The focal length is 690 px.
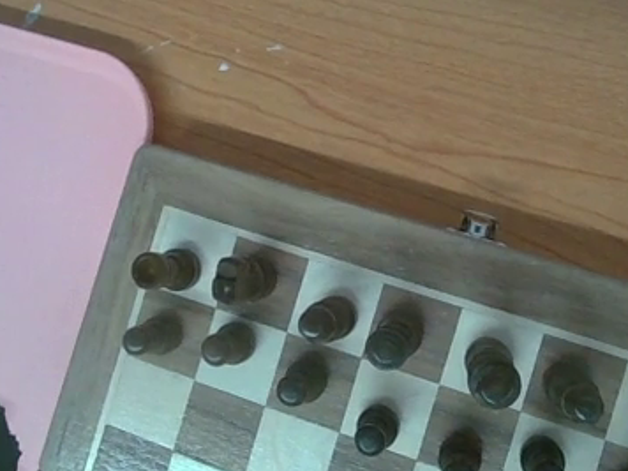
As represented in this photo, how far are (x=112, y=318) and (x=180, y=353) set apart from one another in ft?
0.109

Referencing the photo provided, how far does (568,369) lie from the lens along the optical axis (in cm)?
24.7

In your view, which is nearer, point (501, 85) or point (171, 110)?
point (501, 85)

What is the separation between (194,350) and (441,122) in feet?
0.448

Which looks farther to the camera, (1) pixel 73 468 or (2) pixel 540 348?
(1) pixel 73 468

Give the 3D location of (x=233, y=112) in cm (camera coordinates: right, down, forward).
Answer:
(-3.5, -5.5, 30.5)

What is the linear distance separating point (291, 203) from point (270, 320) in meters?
0.046

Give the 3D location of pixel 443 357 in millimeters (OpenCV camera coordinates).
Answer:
(49, 45, 258)

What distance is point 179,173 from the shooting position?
0.283m

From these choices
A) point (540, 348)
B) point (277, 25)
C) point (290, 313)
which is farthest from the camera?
point (277, 25)

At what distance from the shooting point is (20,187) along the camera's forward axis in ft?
1.064

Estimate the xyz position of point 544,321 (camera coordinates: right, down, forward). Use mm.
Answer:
(84, 31, 250)

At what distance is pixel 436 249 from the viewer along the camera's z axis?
26.0 centimetres

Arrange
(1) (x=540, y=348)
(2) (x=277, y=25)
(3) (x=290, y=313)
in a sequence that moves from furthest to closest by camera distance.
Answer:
(2) (x=277, y=25), (3) (x=290, y=313), (1) (x=540, y=348)

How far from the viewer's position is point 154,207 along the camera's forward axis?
285mm

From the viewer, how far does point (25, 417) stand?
1.048ft

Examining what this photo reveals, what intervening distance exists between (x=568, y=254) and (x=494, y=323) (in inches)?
1.82

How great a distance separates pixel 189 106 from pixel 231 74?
24 millimetres

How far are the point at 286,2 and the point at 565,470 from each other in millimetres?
220

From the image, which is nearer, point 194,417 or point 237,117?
point 194,417

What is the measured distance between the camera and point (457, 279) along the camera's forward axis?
0.258 metres

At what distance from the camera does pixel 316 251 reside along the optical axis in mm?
270

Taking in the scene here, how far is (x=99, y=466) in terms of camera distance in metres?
0.288
